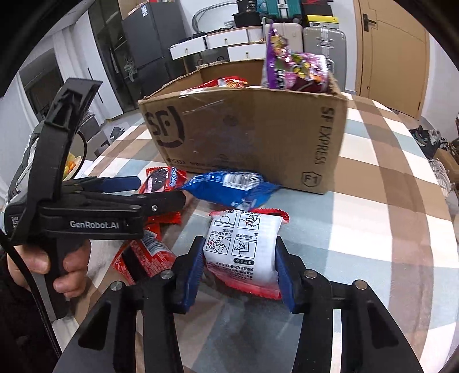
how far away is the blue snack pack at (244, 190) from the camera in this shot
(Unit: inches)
Maybe 5.9 in.
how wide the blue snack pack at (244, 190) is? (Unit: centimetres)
Maybe 3.2 cm.
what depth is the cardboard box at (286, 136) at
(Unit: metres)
Around 0.144 m.
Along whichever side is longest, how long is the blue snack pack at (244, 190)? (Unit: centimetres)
close to 7.7 cm
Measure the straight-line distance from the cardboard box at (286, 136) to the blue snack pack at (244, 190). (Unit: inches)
About 2.4 in, straight-line.
